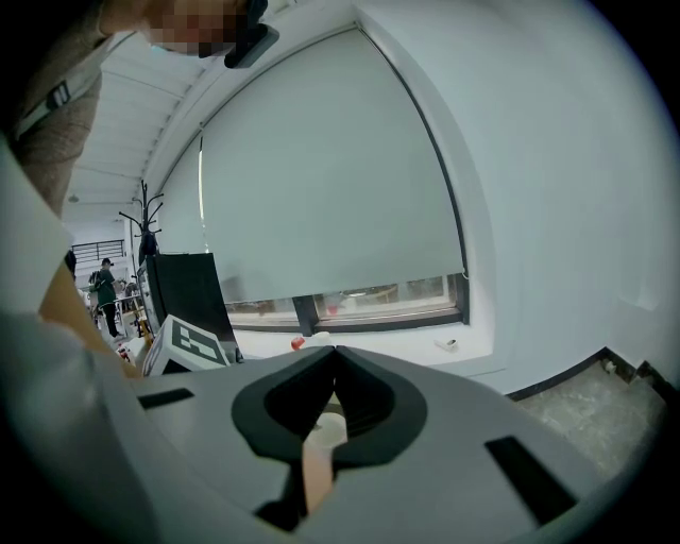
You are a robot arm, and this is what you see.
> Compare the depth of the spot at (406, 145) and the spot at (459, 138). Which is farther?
The spot at (406, 145)
